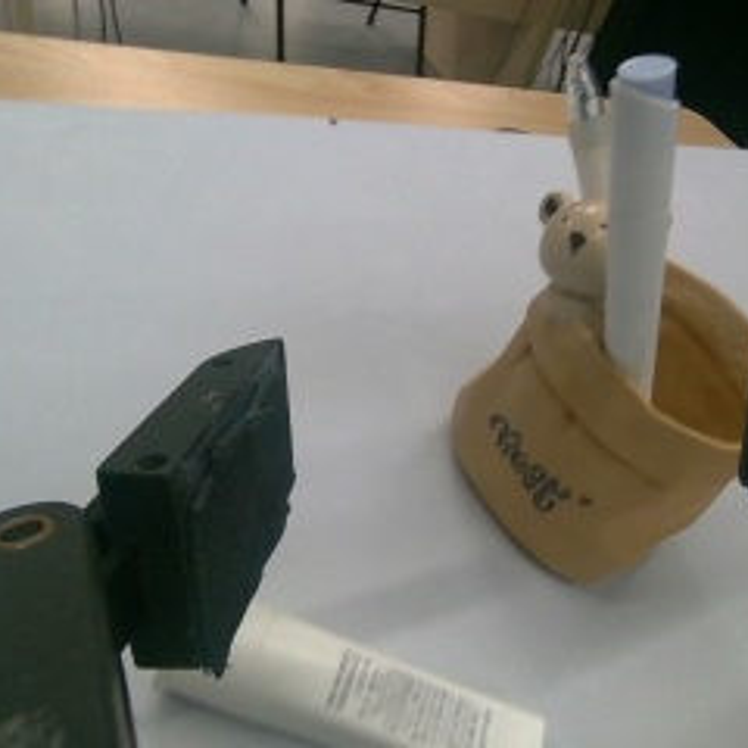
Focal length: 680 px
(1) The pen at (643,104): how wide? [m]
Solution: Around 0.012 metres
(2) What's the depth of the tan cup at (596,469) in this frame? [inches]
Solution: Around 7.1 inches
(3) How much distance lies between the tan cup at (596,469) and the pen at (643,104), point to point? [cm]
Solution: Around 9.4 centimetres
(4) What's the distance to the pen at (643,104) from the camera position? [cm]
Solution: Around 12.2 centimetres
